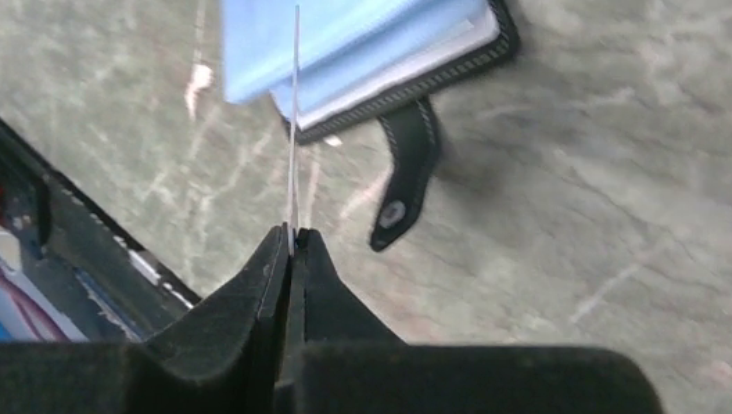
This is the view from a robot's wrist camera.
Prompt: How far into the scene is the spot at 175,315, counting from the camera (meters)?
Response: 0.358m.

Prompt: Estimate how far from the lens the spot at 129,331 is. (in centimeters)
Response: 39.5cm.

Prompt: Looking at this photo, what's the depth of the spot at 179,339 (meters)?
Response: 0.077m.

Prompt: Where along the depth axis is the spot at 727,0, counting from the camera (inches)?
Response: 5.7in.

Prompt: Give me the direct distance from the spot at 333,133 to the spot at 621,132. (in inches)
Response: 4.0in.

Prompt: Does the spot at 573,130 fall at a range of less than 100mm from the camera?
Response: No.

